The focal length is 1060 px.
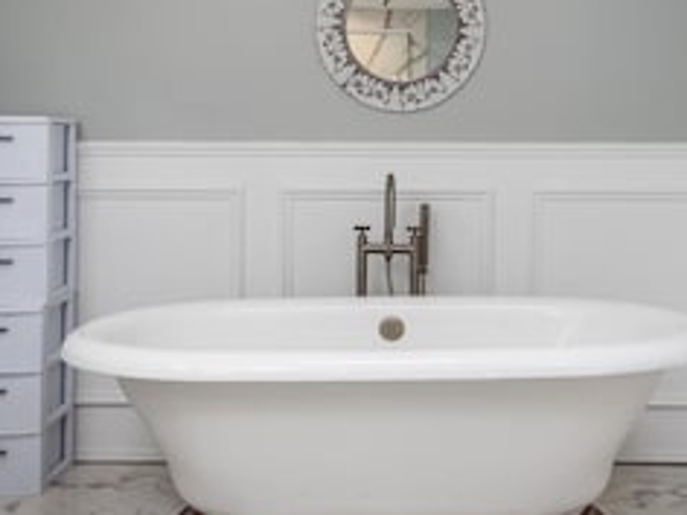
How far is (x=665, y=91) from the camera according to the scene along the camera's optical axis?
3.58 meters

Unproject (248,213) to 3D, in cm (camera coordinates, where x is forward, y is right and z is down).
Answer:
(370, -33, -16)

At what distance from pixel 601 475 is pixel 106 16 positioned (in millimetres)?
2234

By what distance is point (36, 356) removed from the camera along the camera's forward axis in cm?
339

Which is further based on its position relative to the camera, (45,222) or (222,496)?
(45,222)

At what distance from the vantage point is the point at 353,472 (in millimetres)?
2642

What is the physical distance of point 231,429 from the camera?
263 cm

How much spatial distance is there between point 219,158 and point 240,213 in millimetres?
206

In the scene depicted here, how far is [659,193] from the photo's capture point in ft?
11.9

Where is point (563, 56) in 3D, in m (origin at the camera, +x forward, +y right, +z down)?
(3.59, 0.77, -0.70)

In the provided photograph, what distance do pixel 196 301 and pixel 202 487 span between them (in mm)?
1032

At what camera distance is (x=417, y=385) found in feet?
8.36

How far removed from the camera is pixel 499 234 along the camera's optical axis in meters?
3.66

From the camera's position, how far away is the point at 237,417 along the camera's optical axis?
2.61 meters

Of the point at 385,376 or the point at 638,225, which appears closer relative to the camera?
the point at 385,376

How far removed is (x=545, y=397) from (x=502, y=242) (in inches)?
45.6

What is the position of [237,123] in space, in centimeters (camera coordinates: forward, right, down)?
(368, -37, -47)

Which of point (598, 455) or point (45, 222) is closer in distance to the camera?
point (598, 455)

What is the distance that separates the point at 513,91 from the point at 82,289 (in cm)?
165

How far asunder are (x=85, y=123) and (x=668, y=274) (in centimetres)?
209

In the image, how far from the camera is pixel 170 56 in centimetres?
366
